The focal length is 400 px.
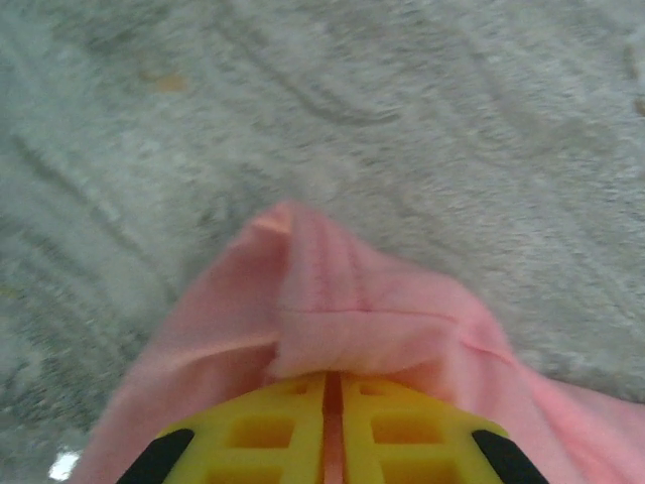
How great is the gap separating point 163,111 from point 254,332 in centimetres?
5.2

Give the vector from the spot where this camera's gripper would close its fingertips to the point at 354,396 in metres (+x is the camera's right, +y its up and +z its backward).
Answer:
(0.004, 0.006, 0.018)

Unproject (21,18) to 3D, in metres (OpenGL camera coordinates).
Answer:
(-0.062, 0.045, -0.079)

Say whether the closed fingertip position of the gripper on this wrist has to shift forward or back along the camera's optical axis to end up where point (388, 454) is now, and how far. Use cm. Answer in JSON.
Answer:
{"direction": "back", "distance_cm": 3.5}

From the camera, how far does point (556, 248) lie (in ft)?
0.36

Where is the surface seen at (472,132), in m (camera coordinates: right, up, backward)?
(0.038, 0.029, -0.102)

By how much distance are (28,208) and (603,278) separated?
14.8 cm

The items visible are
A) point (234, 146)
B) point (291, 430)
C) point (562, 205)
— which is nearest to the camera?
point (291, 430)

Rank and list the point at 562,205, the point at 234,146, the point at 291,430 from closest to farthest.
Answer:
the point at 291,430 < the point at 234,146 < the point at 562,205

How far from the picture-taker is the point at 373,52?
3.75 inches

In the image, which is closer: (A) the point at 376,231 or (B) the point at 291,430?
(B) the point at 291,430

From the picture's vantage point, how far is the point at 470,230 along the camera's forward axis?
10.4 centimetres

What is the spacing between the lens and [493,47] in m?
0.10

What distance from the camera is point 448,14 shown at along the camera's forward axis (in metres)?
0.10

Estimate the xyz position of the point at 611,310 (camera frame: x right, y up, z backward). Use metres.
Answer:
(0.084, -0.020, -0.116)

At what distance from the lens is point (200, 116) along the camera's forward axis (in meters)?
0.09

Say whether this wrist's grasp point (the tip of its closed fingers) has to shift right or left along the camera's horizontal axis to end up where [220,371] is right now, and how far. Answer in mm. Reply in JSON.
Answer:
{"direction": "left", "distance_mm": 25}

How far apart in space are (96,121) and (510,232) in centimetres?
10.4

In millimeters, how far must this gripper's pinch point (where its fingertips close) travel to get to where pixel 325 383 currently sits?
13

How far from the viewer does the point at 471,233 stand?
4.11 inches

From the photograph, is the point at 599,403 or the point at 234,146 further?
the point at 599,403

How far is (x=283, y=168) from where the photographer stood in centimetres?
9.3

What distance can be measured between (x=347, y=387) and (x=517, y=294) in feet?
0.19

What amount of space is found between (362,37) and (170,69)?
0.04 meters

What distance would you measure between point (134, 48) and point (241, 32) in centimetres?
2.3

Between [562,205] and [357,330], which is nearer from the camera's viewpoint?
[357,330]

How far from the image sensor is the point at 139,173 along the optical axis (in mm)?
86
